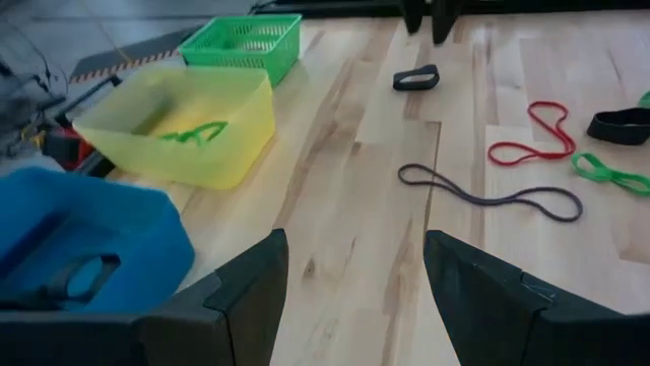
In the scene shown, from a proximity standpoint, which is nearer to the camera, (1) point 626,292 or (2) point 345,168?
(1) point 626,292

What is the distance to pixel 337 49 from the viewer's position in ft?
1.652

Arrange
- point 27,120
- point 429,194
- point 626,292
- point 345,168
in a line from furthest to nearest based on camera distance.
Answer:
1. point 27,120
2. point 345,168
3. point 429,194
4. point 626,292

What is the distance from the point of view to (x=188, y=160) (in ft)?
0.996

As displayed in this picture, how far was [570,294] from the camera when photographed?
65 mm

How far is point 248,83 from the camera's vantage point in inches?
14.39

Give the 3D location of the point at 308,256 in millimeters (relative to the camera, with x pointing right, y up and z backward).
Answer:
(-16, -57, -268)

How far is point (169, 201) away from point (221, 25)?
386 millimetres

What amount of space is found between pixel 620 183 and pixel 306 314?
0.273 meters

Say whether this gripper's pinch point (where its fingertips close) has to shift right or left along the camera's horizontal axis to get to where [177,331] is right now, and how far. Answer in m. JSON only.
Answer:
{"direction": "left", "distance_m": 0.030}

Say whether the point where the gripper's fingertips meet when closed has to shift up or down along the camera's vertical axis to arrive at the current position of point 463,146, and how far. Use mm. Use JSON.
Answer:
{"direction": "up", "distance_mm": 58}

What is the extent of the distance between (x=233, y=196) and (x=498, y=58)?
0.372m

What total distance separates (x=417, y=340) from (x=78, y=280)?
10.30 inches

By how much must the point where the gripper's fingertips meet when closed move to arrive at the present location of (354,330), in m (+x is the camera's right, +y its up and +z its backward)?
(0.008, -0.080, -0.114)

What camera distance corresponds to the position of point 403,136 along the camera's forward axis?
347 millimetres

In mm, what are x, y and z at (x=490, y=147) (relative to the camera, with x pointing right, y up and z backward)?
(157, 37, -318)

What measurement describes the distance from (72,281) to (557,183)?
404mm

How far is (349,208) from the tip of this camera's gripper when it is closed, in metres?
0.185

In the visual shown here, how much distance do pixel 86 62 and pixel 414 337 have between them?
3.681m

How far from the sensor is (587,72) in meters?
0.374

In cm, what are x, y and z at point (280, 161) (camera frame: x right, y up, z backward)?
(-5.0, 2.6, -35.0)

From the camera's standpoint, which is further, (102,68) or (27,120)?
(102,68)

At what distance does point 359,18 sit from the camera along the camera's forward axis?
0.571 m

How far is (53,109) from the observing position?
2.384 meters

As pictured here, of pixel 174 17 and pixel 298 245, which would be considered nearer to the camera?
pixel 298 245

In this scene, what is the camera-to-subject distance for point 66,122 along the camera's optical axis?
1.380m

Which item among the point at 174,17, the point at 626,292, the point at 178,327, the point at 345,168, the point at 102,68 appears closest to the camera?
the point at 178,327
